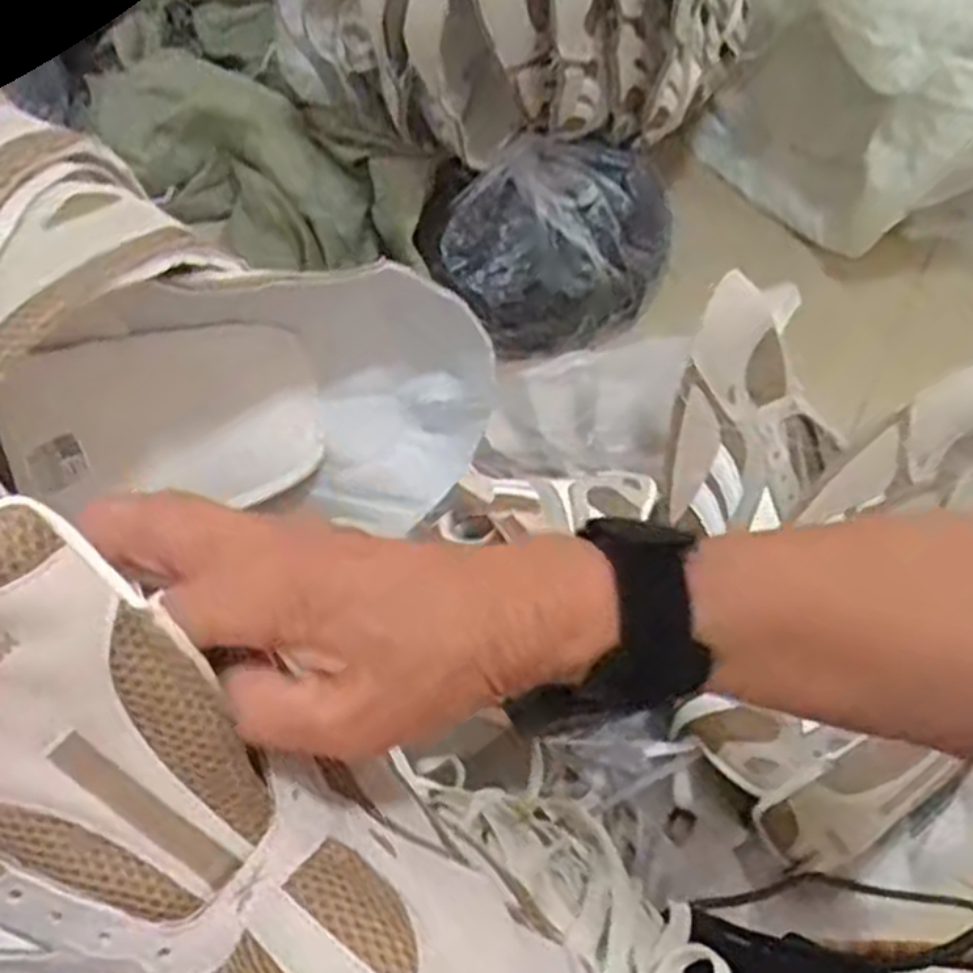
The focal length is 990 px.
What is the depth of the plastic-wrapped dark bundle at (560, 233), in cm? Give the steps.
Endpoints: (419, 246), (671, 246)
Physical span ≈ 24.6 cm
Span in the image = 671 - 419 = 252 px
Distance = focal length * physical span / span in the image = 990 * 24.6 / 252 = 96.6 cm
